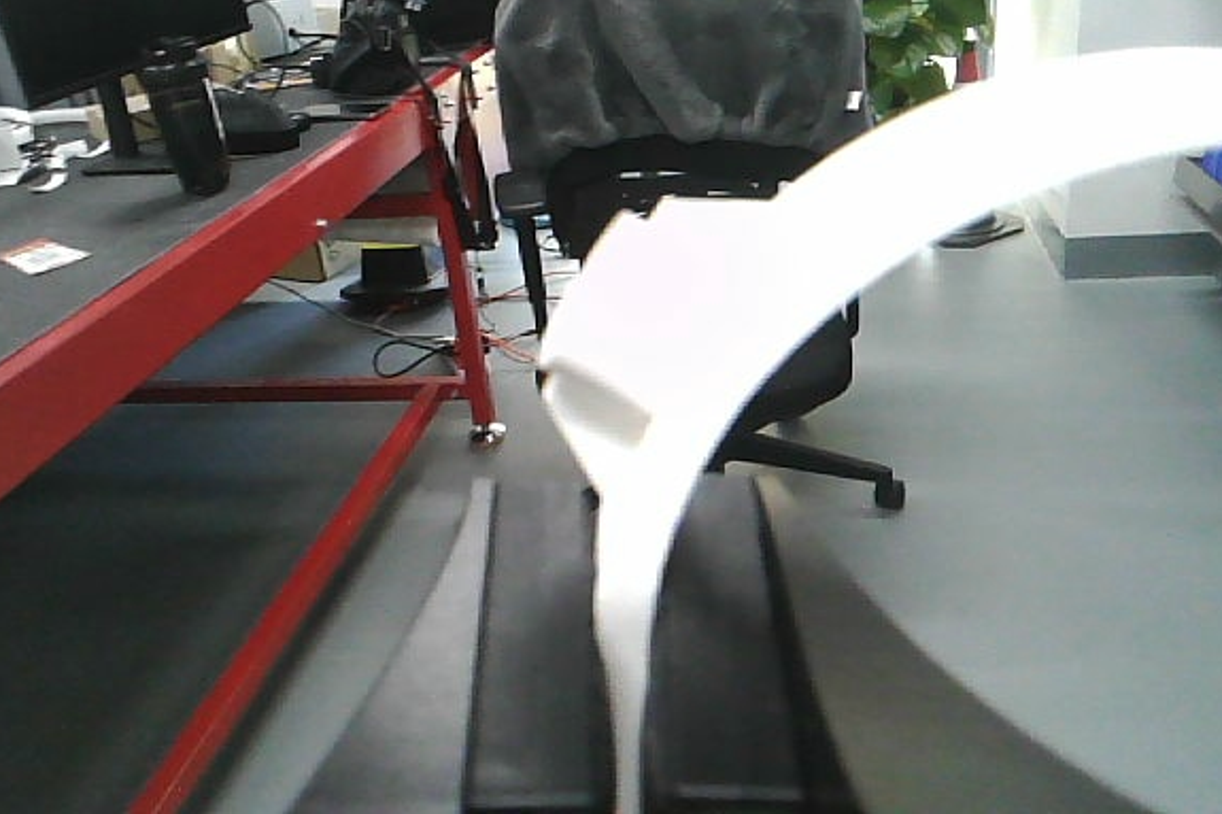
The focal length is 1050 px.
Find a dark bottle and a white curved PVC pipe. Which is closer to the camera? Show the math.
Dark bottle: at (177, 75), depth ≈ 135.7 cm
White curved PVC pipe: at (691, 302), depth ≈ 9.6 cm
Compare the depths: 9.6 < 135.7
Closer to the camera: white curved PVC pipe
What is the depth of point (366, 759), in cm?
7.0
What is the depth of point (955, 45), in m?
2.66
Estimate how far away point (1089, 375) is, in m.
2.14
